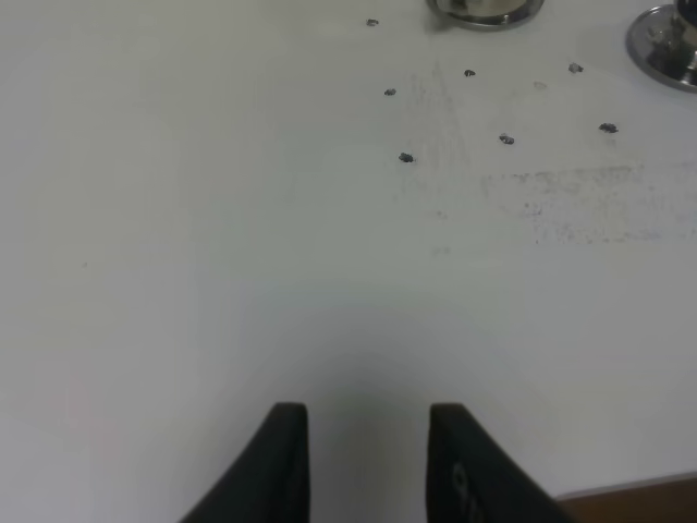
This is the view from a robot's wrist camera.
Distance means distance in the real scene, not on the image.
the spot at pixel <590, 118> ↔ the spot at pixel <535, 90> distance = 4.2 cm
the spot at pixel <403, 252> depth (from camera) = 38.3 cm
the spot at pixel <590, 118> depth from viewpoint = 44.2 cm
